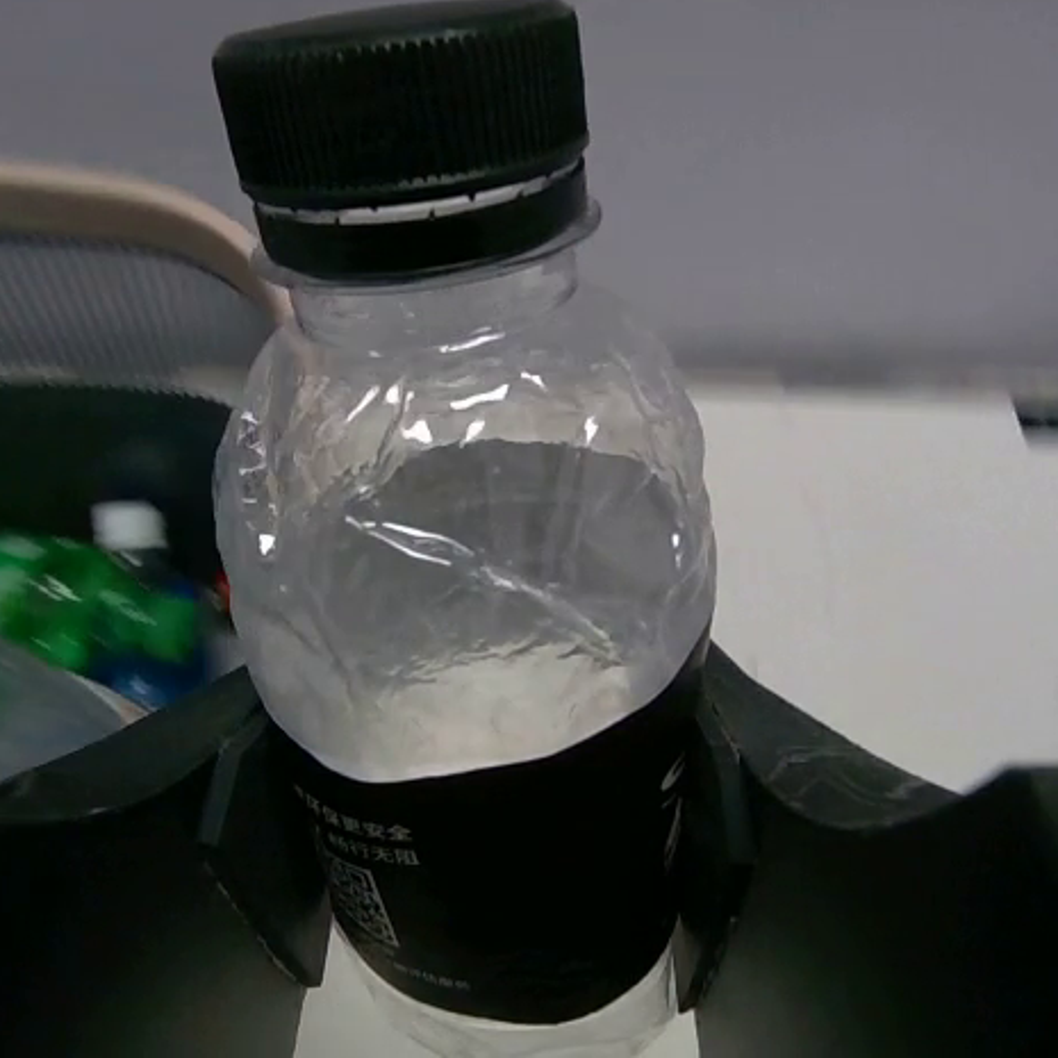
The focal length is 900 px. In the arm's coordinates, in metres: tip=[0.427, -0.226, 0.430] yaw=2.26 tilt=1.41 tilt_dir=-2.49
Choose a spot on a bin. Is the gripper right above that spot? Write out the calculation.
Bin: at (23, 194)
Going straight down, the gripper lands at: (378, 905)
Gap right in the image ≈ -0.155 m
Gap up in the image ≈ 0.187 m
Image right, in the arm's axes = (cos(yaw), sin(yaw)) = (cos(2.26), sin(2.26)) = (-0.636, 0.772)
Image up, in the arm's axes = (-sin(yaw), cos(yaw)) = (-0.772, -0.636)
Move = gap right × image right + gap up × image up = -0.155 × (-0.636, 0.772) + 0.187 × (-0.772, -0.636) = (-0.046, -0.239) m
Target = tip + move = (0.427, -0.226) + (-0.046, -0.239) = (0.381, -0.465) m
Distance to move = √((-0.046)² + (-0.239)²) = 0.243 m
Lined up (within 0.02 m)? 0.243 ≥ 0.02, so no
